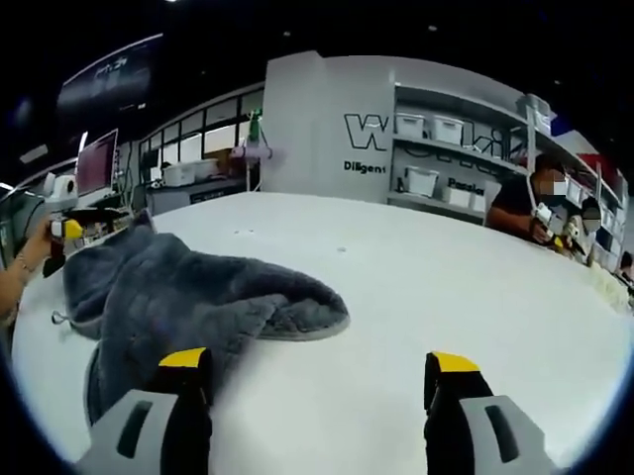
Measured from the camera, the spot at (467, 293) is 24.7 cm away.
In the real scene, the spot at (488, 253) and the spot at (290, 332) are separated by 51.5 cm, point to point.
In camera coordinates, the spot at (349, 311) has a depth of 21.6 cm.
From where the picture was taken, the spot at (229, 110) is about 303.2 cm away.
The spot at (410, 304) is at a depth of 22.8 cm.
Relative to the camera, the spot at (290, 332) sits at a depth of 17.2 cm.
